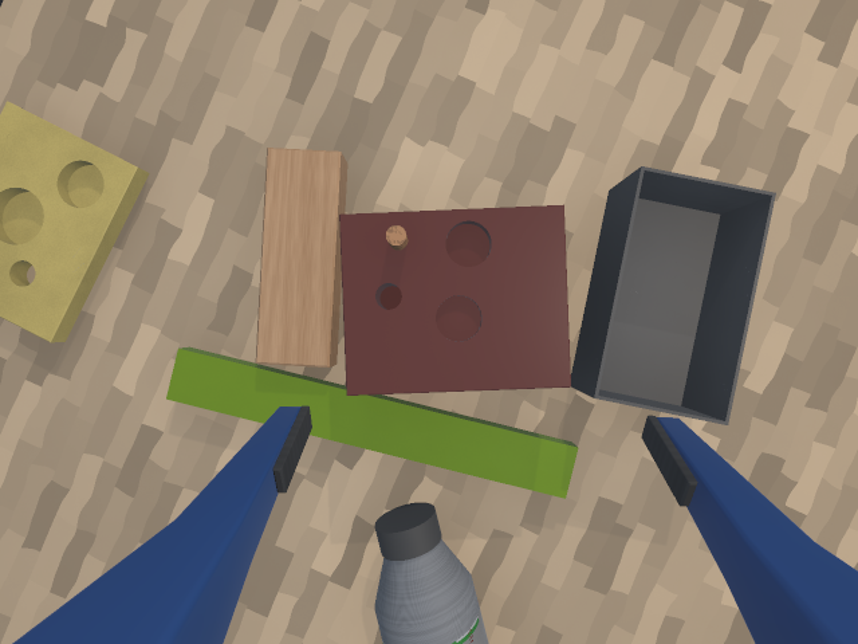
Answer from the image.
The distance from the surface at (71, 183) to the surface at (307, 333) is 153 mm.
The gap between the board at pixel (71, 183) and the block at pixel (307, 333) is 69 mm.
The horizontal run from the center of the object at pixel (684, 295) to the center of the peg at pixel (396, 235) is 129 mm.
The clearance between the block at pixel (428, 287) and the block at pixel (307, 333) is 7 mm.
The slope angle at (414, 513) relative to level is 90 degrees.
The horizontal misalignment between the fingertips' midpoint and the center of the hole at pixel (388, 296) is 50 mm.
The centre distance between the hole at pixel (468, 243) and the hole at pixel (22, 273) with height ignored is 227 mm.
